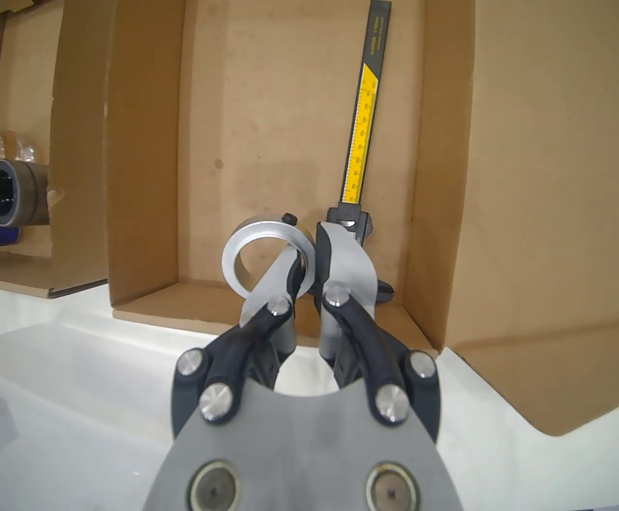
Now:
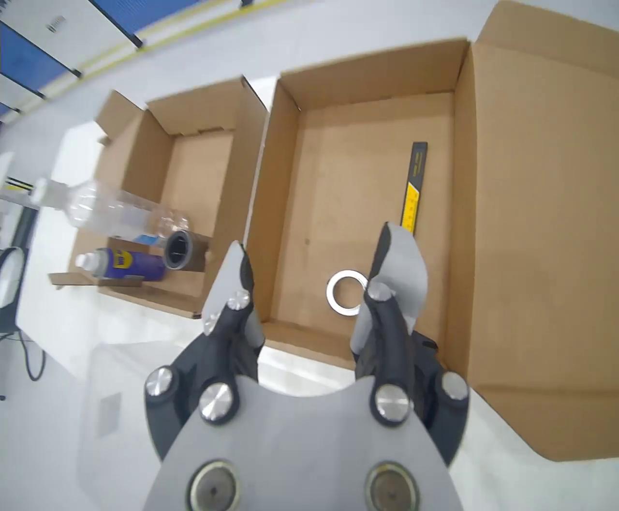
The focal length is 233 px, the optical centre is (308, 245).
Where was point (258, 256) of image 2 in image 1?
[137, 191]
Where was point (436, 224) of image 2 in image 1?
[400, 130]
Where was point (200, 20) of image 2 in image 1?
out of view
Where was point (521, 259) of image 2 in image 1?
[524, 173]
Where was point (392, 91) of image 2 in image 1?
out of view
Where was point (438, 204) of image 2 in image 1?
[403, 101]
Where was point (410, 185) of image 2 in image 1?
[366, 68]
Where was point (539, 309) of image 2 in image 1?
[536, 241]
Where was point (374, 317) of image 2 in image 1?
on the gripper
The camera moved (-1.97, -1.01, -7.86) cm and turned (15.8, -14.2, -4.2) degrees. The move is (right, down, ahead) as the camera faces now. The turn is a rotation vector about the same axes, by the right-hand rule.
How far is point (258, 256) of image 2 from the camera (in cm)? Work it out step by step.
In image 1: (137, 191)
Lens distortion: too large to triangulate
Estimated depth ≈ 27.2 cm
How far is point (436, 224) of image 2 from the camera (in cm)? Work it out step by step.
In image 1: (400, 130)
Lens distortion: small
Corrected for the turn = (400, 130) rotated by (-15.8, 14.2, 4.2) degrees = (469, 201)
Parallax in x = 469 - 436 = 33 px
Pixels from centre = 469 - 308 = 161 px
Depth = (focal length · move right - pixels from centre · move ahead) / parallax = (233 · (-1.97) - 161 · (-7.86)) / 33 = (-459.01 - (-1265.46)) / 33 = 806.45 / 33 = 24.4 cm
